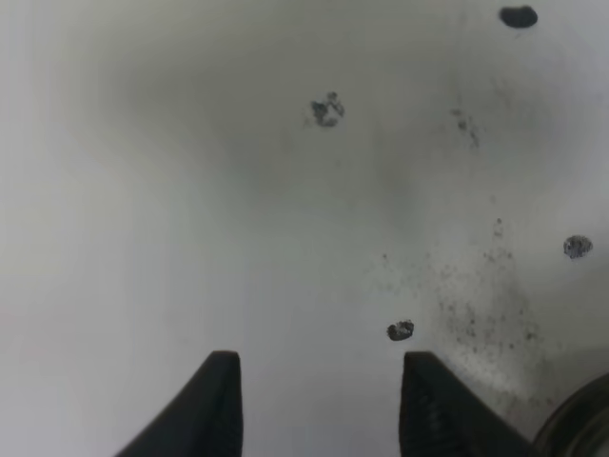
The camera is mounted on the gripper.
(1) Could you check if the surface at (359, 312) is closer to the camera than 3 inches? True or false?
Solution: False.
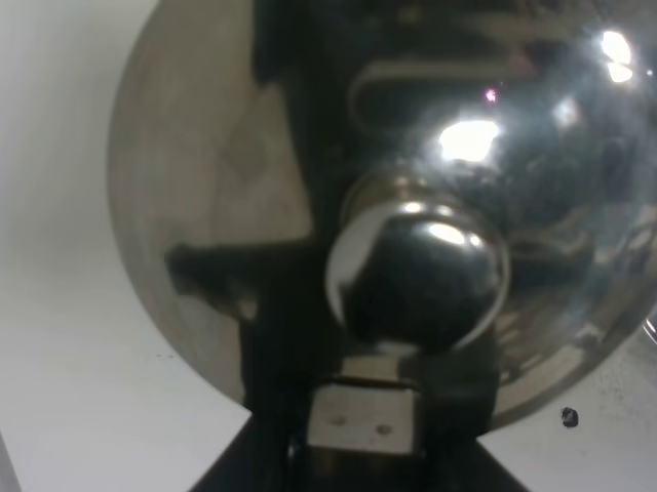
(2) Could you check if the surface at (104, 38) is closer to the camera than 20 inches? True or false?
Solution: True.
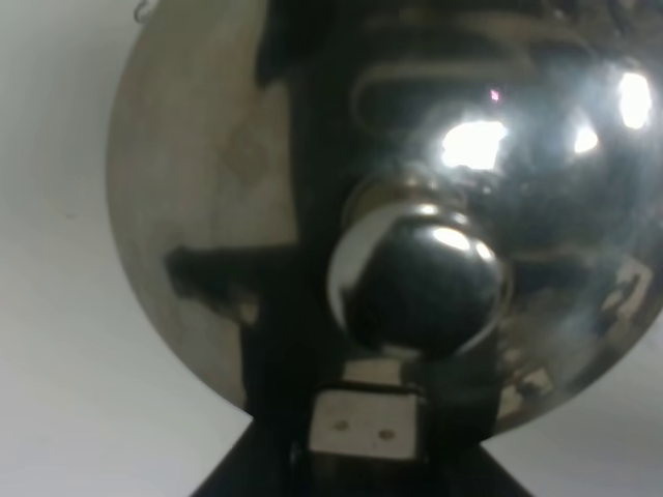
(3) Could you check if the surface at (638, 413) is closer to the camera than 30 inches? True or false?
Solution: True.
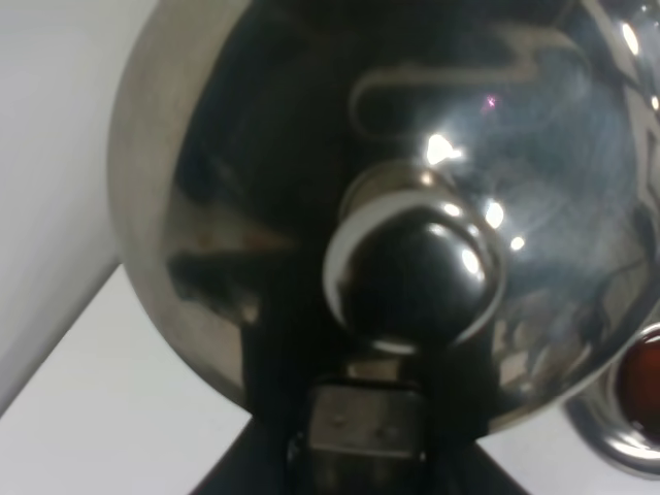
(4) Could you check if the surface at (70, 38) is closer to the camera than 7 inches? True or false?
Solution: False.
